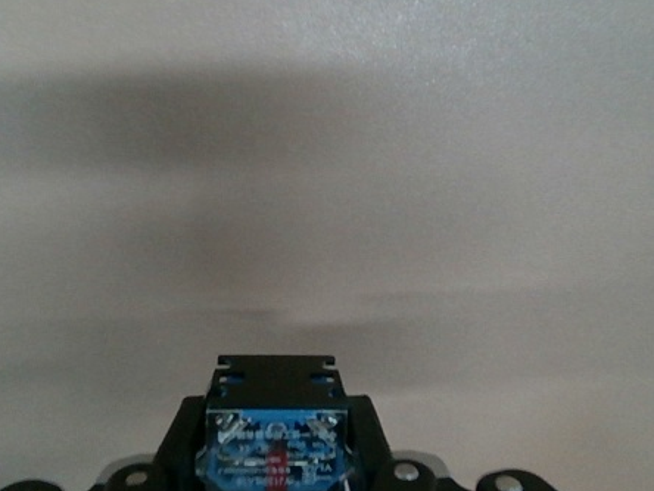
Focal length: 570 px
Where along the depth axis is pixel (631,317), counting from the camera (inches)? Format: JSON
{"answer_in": 8.1}
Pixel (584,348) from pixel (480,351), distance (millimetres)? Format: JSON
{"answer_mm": 38}
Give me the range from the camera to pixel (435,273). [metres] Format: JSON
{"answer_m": 0.197}
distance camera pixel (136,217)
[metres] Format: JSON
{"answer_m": 0.185}
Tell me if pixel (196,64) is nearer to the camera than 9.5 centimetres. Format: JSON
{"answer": false}
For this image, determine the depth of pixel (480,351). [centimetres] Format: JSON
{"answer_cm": 20.7}
